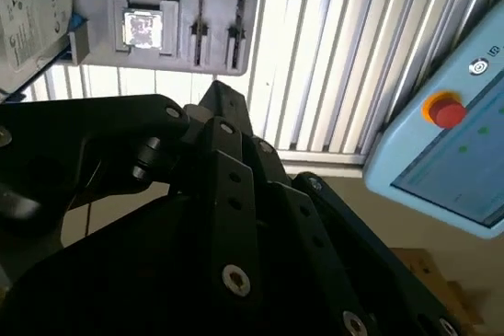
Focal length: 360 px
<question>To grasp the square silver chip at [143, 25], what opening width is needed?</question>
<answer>3.6 centimetres</answer>
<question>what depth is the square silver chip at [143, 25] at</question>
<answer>33.6 centimetres</answer>
